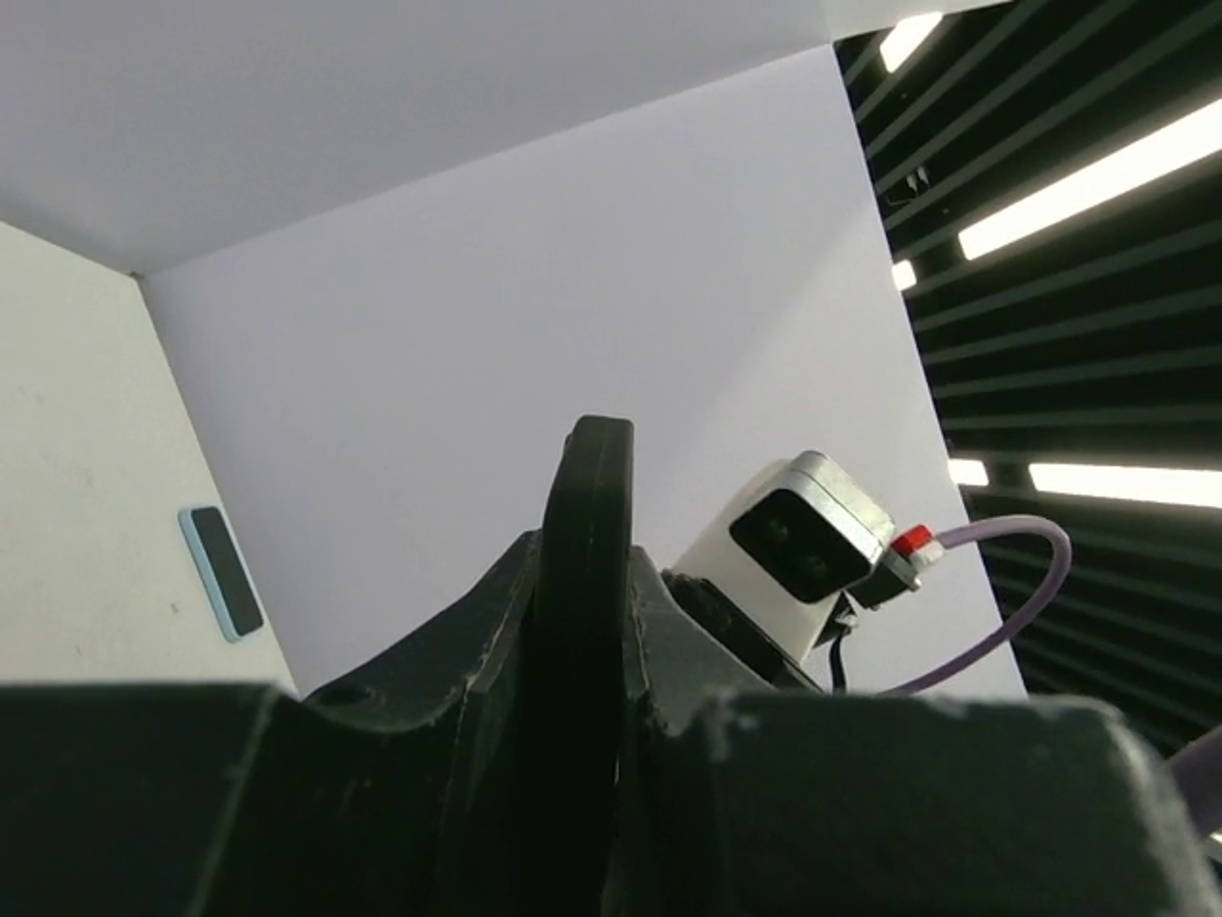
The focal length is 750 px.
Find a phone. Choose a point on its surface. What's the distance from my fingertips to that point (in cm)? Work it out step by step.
Where the fingertips would meet: pixel (581, 553), depth ≈ 14.9 cm
Phone: pixel (205, 530), depth ≈ 79.7 cm
Forward = object depth - fingertip depth = 79.7 - 14.9 = 64.8 cm
Right of the fingertips ≈ -42.4 cm
Down from the fingertips ≈ 5.0 cm
Straight-line distance = sqrt(forward^2 + right^2 + down^2) = sqrt(64.8^2 + (-42.4)^2 + 5.0^2) = 77.6 cm
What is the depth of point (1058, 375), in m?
2.49
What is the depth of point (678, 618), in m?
0.10
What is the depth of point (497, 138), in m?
0.91
